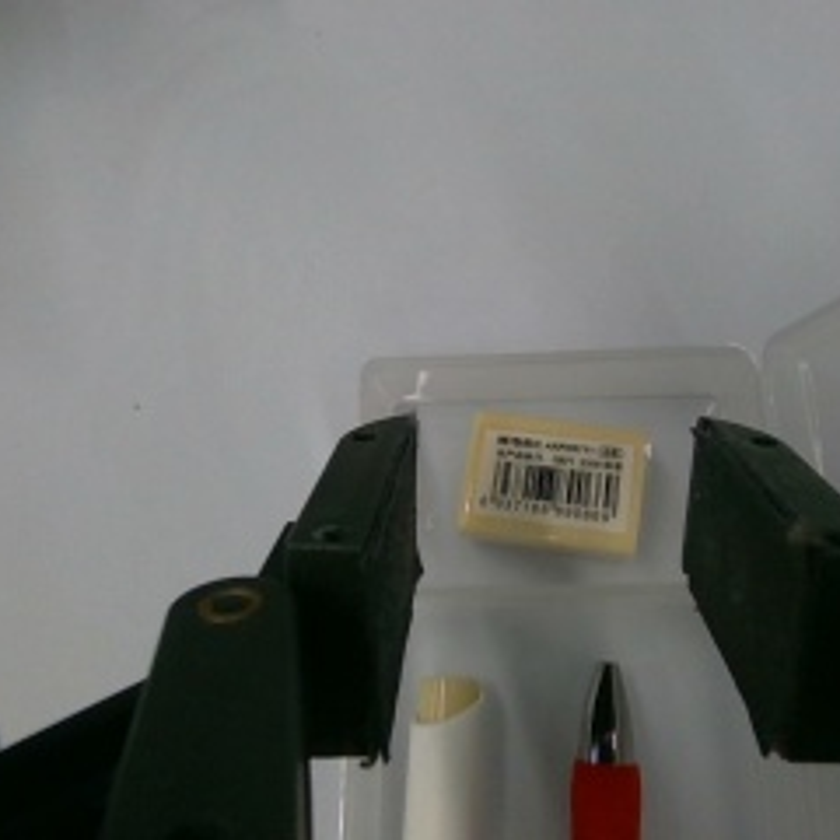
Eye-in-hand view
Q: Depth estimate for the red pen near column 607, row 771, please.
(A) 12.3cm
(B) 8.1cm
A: A
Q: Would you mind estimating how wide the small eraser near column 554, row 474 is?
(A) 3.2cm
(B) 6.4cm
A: A
